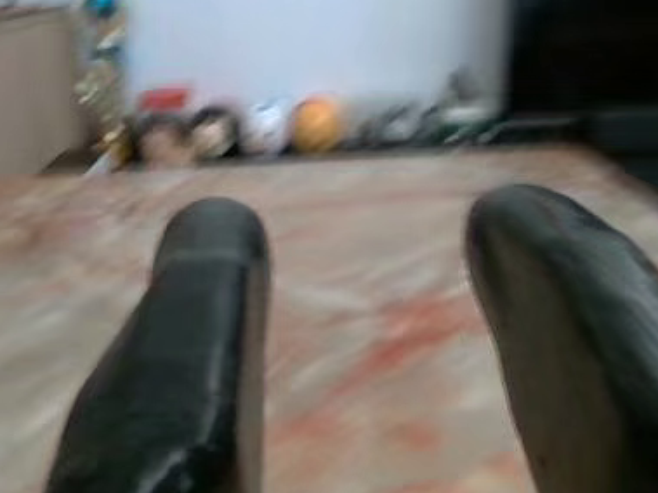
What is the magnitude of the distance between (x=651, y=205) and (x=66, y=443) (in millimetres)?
677

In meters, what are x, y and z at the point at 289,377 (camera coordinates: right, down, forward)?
(-0.022, 0.073, 0.390)

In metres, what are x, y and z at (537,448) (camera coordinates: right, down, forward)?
(0.027, 0.026, 0.093)

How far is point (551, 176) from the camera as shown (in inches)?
30.34

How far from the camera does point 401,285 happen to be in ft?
1.642

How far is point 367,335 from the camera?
433 millimetres

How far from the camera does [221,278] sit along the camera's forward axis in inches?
3.26

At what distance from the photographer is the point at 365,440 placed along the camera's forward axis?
0.336 metres

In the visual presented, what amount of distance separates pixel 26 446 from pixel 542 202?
31.5 cm

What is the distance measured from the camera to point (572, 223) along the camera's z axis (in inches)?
3.42

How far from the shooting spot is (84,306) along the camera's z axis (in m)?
0.480

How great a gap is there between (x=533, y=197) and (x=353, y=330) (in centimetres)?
34.8

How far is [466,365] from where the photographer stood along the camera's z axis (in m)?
0.399

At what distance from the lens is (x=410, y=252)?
0.560m

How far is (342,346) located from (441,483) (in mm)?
130

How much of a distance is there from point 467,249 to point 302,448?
9.49 inches

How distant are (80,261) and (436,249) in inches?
11.26

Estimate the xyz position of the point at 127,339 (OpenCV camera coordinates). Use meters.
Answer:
(-0.023, 0.011, 0.079)
